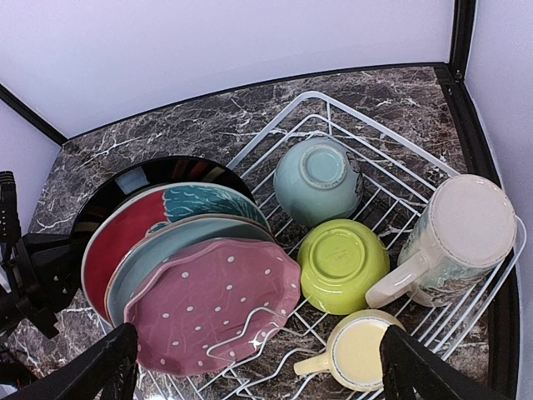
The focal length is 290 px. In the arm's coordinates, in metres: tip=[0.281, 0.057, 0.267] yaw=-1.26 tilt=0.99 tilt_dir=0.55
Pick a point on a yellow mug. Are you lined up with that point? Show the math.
Yellow mug: at (358, 351)
Where the gripper would land, going straight down: (334, 340)
Error right in the image ≈ 0.032 m
Error up in the image ≈ -0.009 m
Image right, in the arm's axes = (cos(yaw), sin(yaw)) = (cos(-1.26), sin(-1.26)) = (0.306, -0.952)
Image up, in the arm's axes = (-sin(yaw), cos(yaw)) = (0.952, 0.306)
Move = error right * image right + error up * image up = 0.032 * (0.306, -0.952) + (-0.009) * (0.952, 0.306) = (0.001, -0.033) m
Goal = tip + move = (0.281, 0.057) + (0.001, -0.033) = (0.282, 0.024) m
Distance to move = sqrt(0.001^2 + (-0.033)^2) = 0.033 m
Lined up (within 0.02 m)? 0.033 >= 0.02, so no
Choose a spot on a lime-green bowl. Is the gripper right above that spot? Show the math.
Lime-green bowl: at (341, 267)
Where the gripper would land, going straight down: (334, 340)
Error right in the image ≈ 0.021 m
Error up in the image ≈ 0.074 m
Image right, in the arm's axes = (cos(yaw), sin(yaw)) = (cos(-1.26), sin(-1.26)) = (0.306, -0.952)
Image up, in the arm's axes = (-sin(yaw), cos(yaw)) = (0.952, 0.306)
Move = error right * image right + error up * image up = 0.021 * (0.306, -0.952) + 0.074 * (0.952, 0.306) = (0.077, 0.003) m
Goal = tip + move = (0.281, 0.057) + (0.077, 0.003) = (0.358, 0.060) m
Distance to move = sqrt(0.077^2 + 0.003^2) = 0.077 m
Lined up (within 0.02 m)? 0.077 >= 0.02, so no
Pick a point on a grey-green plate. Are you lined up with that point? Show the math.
Grey-green plate: at (167, 242)
Where the gripper would land, going straight down: (334, 340)
Error right in the image ≈ -0.109 m
Error up in the image ≈ 0.080 m
Image right, in the arm's axes = (cos(yaw), sin(yaw)) = (cos(-1.26), sin(-1.26)) = (0.306, -0.952)
Image up, in the arm's axes = (-sin(yaw), cos(yaw)) = (0.952, 0.306)
Move = error right * image right + error up * image up = -0.109 * (0.306, -0.952) + 0.080 * (0.952, 0.306) = (0.043, 0.128) m
Goal = tip + move = (0.281, 0.057) + (0.043, 0.128) = (0.324, 0.185) m
Distance to move = sqrt(0.043^2 + 0.128^2) = 0.135 m
Lined up (within 0.02 m)? 0.135 >= 0.02, so no
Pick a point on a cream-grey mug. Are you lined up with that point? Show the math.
Cream-grey mug: at (466, 226)
Where the gripper would land, going straight down: (334, 340)
Error right in the image ≈ 0.121 m
Error up in the image ≈ 0.064 m
Image right, in the arm's axes = (cos(yaw), sin(yaw)) = (cos(-1.26), sin(-1.26)) = (0.306, -0.952)
Image up, in the arm's axes = (-sin(yaw), cos(yaw)) = (0.952, 0.306)
Move = error right * image right + error up * image up = 0.121 * (0.306, -0.952) + 0.064 * (0.952, 0.306) = (0.098, -0.096) m
Goal = tip + move = (0.281, 0.057) + (0.098, -0.096) = (0.379, -0.039) m
Distance to move = sqrt(0.098^2 + (-0.096)^2) = 0.137 m
Lined up (within 0.02 m)? 0.137 >= 0.02, so no
